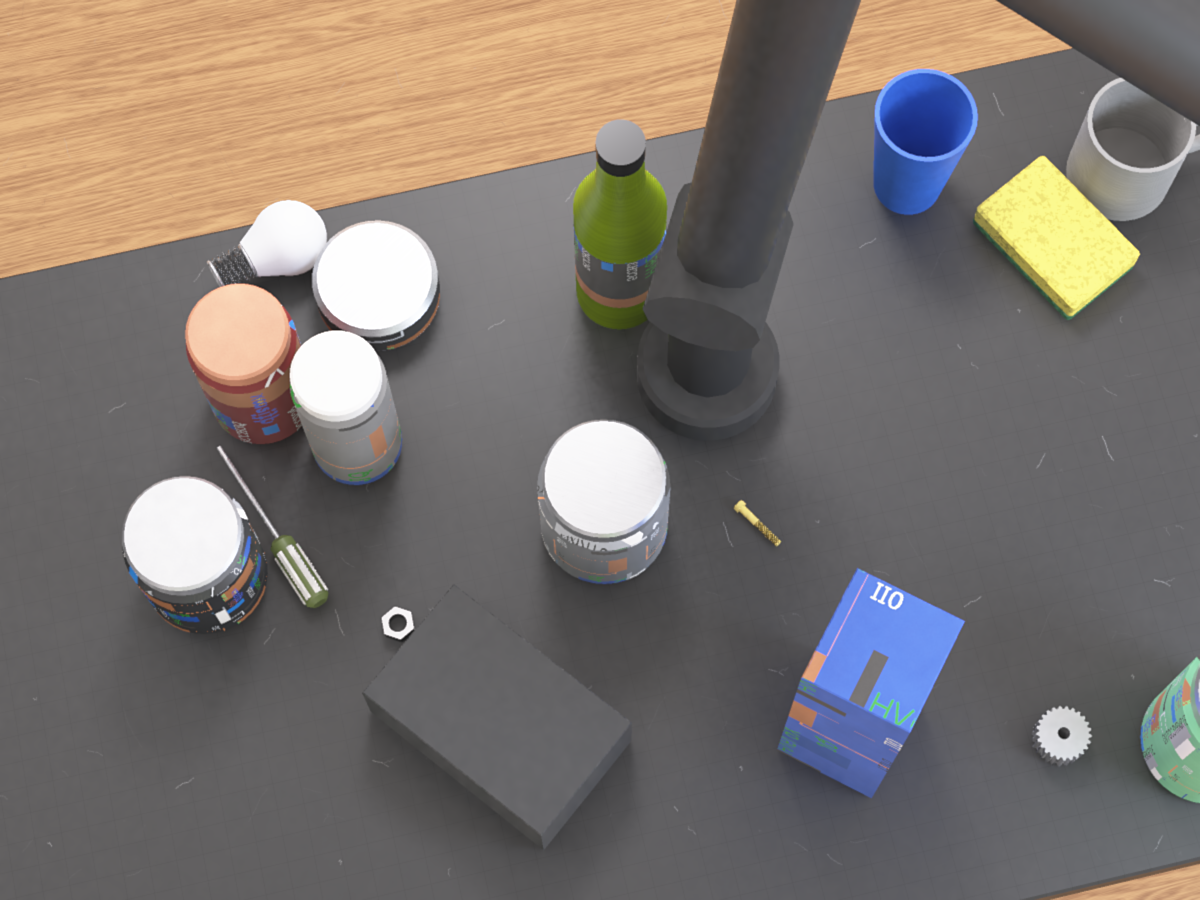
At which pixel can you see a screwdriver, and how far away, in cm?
[289, 555], 156.4 cm

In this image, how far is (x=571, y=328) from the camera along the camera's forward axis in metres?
1.632

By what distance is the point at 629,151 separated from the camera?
1420 mm

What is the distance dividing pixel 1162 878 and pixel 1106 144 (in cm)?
102.5

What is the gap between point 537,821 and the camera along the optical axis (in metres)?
1.467

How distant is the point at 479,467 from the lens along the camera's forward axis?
1600 mm

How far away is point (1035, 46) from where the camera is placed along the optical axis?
8.953 ft

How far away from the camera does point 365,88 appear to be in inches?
106.92

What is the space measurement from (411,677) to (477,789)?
0.268 ft

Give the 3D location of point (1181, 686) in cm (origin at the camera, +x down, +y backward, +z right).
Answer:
(14.2, -143.0, 35.0)

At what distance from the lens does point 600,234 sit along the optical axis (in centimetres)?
149.4

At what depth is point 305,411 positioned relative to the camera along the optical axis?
1482mm

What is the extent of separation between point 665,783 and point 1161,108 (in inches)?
22.51

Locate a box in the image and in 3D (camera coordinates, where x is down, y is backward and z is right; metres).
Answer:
[867,682], at (0.131, -1.340, 0.151)

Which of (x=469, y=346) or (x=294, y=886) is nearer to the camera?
(x=294, y=886)

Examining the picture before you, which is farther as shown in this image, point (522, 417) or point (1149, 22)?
point (522, 417)

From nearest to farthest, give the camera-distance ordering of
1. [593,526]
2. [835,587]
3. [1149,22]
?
[1149,22], [593,526], [835,587]

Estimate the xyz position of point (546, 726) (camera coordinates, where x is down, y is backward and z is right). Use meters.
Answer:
(0.173, -1.486, -0.033)

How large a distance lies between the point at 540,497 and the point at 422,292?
18.8cm
